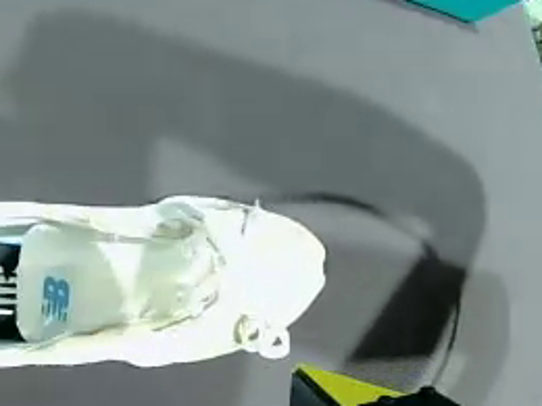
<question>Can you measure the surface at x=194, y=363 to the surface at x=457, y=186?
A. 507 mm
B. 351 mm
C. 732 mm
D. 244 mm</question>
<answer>B</answer>
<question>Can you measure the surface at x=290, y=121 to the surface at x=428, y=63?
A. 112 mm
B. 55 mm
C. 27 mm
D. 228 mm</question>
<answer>D</answer>
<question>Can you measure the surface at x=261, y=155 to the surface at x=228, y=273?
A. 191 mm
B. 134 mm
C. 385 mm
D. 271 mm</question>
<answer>B</answer>
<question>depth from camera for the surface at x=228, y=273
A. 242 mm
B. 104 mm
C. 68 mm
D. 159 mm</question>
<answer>A</answer>
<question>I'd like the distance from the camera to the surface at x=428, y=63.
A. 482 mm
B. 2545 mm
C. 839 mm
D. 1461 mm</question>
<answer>A</answer>
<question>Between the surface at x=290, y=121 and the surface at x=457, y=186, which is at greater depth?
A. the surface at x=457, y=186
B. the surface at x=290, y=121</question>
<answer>A</answer>
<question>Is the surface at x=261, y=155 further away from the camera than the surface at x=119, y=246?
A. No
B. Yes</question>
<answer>B</answer>
